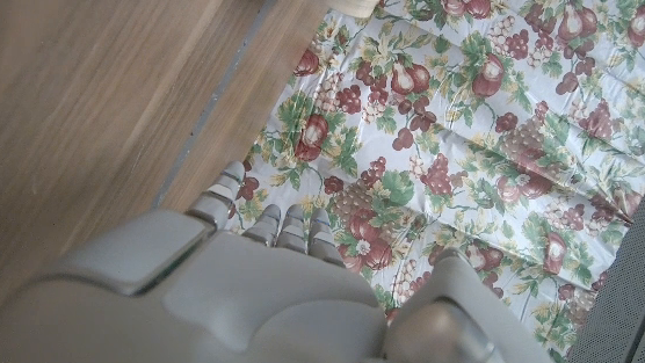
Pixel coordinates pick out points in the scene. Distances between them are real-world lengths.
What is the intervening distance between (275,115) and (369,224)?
11.68 inches

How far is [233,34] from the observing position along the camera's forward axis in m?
0.260

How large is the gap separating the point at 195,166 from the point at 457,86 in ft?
1.796

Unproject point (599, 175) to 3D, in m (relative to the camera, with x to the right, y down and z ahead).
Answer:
(0.672, -0.013, 0.583)

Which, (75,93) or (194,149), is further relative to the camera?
(194,149)

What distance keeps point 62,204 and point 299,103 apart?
42.4 centimetres

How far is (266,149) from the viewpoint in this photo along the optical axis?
555 millimetres

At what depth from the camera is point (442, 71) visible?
0.567 m

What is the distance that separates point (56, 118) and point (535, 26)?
2.693 ft

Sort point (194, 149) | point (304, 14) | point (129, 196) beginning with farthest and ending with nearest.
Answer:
point (304, 14) → point (194, 149) → point (129, 196)

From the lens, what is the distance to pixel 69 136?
154mm

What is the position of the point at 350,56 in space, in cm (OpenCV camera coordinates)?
(6.5, -25.5, 57.2)

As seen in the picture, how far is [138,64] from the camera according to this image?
172 millimetres

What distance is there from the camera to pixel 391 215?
55.9cm

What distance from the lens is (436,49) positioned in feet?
1.834

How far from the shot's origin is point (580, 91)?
577 millimetres

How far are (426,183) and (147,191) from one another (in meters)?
0.504

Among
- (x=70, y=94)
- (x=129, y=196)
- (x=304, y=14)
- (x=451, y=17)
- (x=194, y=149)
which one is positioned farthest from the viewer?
(x=451, y=17)

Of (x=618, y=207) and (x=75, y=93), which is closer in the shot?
(x=75, y=93)

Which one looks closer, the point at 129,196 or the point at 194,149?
the point at 129,196

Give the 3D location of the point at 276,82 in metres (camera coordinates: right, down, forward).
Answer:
(-0.081, -0.163, 0.475)

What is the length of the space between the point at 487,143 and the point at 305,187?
0.427 m

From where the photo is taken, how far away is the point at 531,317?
58.2 centimetres
